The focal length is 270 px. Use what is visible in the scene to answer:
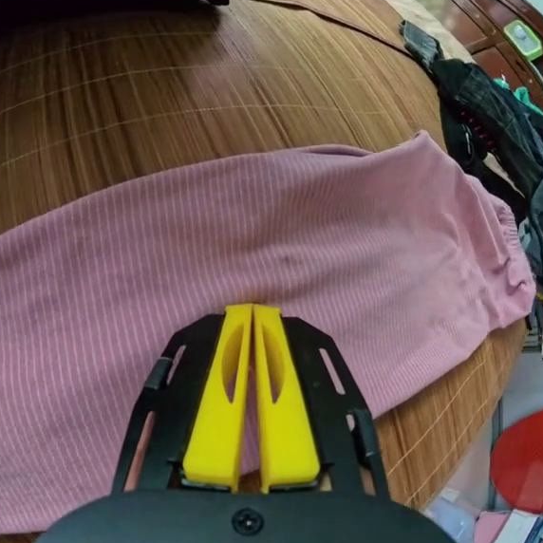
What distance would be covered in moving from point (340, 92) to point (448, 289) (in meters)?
0.34

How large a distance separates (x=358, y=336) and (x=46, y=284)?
0.26m

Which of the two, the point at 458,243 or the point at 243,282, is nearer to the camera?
the point at 243,282

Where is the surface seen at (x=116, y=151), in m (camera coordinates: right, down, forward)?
(-0.137, -0.115, 0.208)

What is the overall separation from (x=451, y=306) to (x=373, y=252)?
178 millimetres

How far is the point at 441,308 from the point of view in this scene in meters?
0.32

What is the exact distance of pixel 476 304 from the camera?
383mm

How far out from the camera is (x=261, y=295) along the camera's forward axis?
21.0 centimetres

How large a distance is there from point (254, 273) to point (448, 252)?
31.4cm

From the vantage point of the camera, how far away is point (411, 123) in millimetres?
465

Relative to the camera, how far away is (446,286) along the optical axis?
1.113ft

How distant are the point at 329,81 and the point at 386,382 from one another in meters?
0.44

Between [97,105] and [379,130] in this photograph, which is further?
[379,130]

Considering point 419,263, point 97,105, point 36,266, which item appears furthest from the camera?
point 419,263

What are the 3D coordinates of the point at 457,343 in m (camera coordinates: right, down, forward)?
(0.275, 0.094, 0.332)

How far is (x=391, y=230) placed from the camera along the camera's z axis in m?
0.30

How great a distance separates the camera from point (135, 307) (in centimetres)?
17.0

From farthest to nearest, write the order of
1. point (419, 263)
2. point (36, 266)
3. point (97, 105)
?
1. point (419, 263)
2. point (97, 105)
3. point (36, 266)

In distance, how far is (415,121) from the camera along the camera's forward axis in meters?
0.48

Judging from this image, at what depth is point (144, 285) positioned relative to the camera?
176 millimetres

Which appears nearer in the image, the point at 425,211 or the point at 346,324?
the point at 346,324

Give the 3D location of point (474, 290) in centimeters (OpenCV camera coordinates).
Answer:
(34.4, 1.8, 38.4)

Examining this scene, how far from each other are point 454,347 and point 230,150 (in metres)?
0.38
